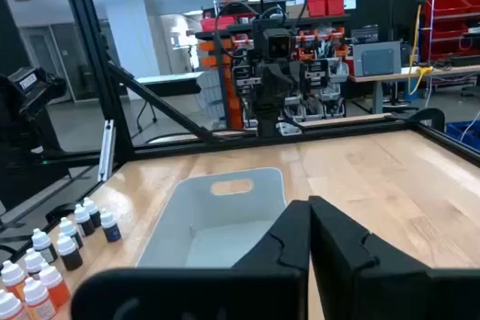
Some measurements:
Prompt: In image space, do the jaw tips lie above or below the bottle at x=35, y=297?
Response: above

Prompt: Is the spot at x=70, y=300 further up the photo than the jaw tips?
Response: no

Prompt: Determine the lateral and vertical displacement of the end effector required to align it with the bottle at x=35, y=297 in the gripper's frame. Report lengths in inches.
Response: left by 9.9 in, down by 7.0 in

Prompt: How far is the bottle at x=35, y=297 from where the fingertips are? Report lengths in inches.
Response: approx 13.1 in

